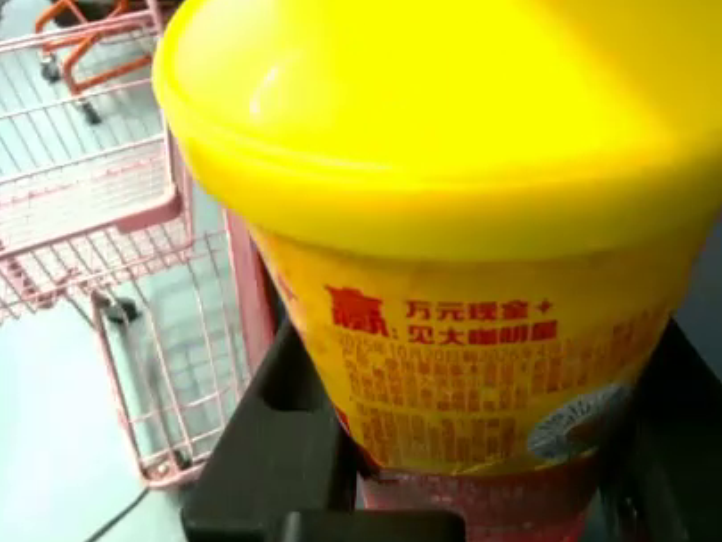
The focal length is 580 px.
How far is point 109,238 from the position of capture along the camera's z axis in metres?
0.780

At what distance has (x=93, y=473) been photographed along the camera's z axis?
1.276m

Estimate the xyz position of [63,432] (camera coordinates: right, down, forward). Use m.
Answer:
(-0.645, 0.353, 1.352)

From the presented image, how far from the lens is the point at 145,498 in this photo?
3.995 ft

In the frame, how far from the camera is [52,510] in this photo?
1.245 m

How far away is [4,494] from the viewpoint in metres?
1.295

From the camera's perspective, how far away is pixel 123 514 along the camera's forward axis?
1.210 meters

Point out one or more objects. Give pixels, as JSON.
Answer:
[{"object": "can", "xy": [473, 205]}, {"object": "pink cart", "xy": [47, 243]}]

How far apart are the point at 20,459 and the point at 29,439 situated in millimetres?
43

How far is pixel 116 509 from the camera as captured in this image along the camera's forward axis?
1215mm

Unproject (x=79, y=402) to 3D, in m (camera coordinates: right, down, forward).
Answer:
(-0.629, 0.296, 1.391)

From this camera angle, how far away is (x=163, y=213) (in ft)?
2.434
